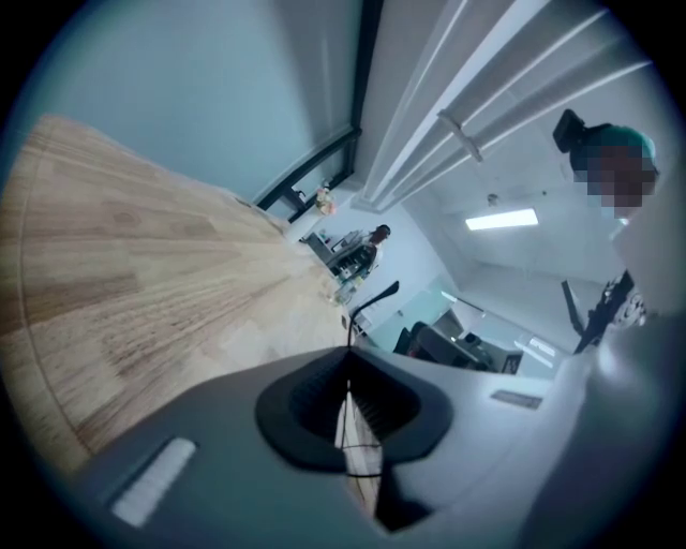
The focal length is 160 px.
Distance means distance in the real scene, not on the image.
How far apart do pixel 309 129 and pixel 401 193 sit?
154.6 centimetres

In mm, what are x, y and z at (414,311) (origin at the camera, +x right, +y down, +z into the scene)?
(1644, 1010, 3594)

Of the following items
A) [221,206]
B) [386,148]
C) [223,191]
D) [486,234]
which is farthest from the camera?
[486,234]

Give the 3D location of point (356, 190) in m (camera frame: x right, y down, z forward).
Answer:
(0.169, -1.146, 2.217)

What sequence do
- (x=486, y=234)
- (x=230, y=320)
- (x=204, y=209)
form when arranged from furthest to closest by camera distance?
(x=486, y=234) → (x=204, y=209) → (x=230, y=320)

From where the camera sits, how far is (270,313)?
307mm

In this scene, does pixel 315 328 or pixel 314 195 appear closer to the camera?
pixel 315 328

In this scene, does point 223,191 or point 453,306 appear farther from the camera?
point 453,306

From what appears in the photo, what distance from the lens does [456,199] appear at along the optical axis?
276.8cm

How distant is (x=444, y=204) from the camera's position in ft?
10.44

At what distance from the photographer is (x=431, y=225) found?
3.41 meters

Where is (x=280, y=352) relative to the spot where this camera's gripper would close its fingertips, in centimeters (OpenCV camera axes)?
(-11.9, 9.0, 14.0)

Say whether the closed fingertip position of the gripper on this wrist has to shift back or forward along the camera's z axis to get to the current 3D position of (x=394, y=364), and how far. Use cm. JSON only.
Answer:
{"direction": "back", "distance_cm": 3.5}

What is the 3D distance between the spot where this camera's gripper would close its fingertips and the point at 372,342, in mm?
3931

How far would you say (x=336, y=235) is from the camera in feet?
10.76

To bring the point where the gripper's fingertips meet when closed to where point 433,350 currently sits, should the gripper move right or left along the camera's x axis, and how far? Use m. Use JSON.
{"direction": "right", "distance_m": 0.104}

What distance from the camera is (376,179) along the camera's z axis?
220.4 centimetres

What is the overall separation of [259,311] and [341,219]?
3164 millimetres

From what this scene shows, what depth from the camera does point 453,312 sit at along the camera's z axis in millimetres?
3510

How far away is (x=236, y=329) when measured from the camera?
0.674 feet

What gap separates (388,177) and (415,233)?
1.77m

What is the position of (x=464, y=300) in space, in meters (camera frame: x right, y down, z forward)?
(2.917, 0.778, 3.384)

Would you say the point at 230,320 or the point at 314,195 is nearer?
the point at 230,320

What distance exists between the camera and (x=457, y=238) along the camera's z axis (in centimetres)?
347.8

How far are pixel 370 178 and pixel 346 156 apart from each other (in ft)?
1.53

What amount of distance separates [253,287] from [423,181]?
1.79 meters

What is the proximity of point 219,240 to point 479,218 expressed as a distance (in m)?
3.01
